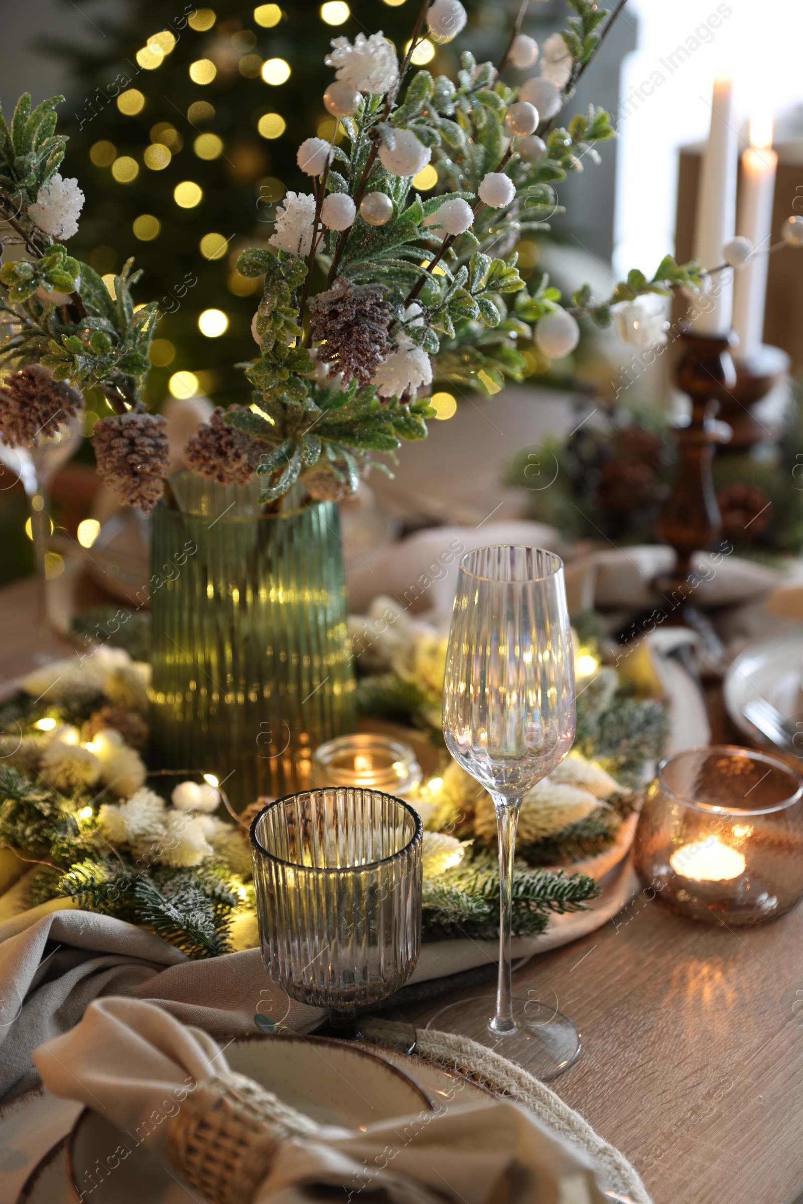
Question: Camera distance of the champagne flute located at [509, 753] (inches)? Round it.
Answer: Looks like 30 in.

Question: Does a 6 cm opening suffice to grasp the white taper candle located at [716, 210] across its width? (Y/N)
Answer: Y.

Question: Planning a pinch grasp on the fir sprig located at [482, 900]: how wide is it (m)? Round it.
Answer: roughly 0.04 m

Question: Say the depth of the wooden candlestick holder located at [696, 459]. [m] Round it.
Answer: Looks like 1.15 m.

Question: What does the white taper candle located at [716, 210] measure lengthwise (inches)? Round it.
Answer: I'd guess 7 in.

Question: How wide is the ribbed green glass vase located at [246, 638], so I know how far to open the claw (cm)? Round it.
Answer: 10 cm or so.

